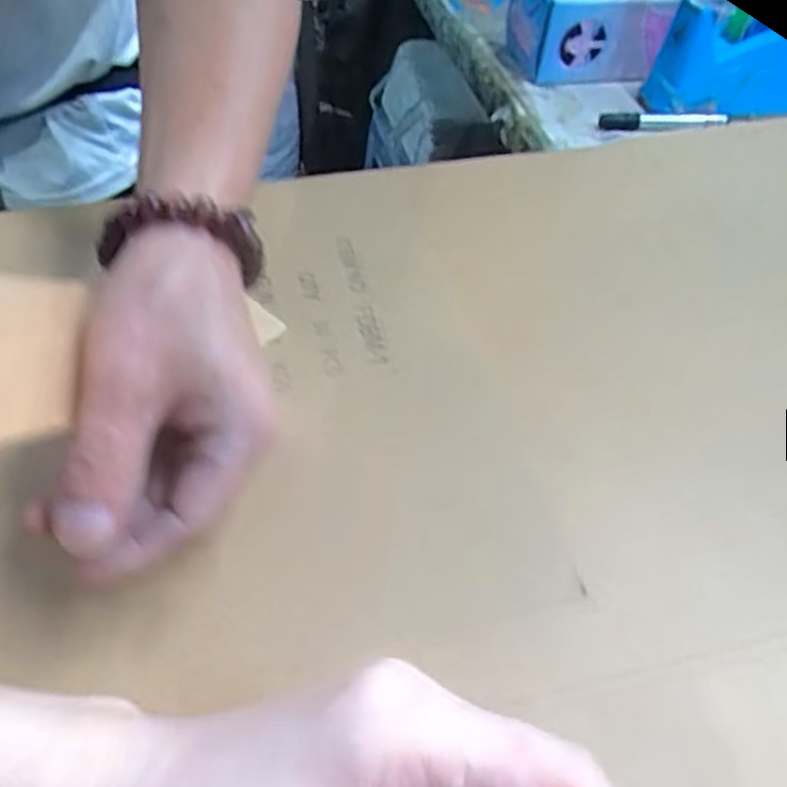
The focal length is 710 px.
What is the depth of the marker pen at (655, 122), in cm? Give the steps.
Opposite edges: (597, 122), (728, 121)
Physical span across the line of sight ≈ 13.2 cm
Span in the image = √((728 − 597)² + (122 − 121)²) = 131 px
Depth = focal length × physical span ÷ span in the image = 710 × 13.2 ÷ 131 = 71.5 cm
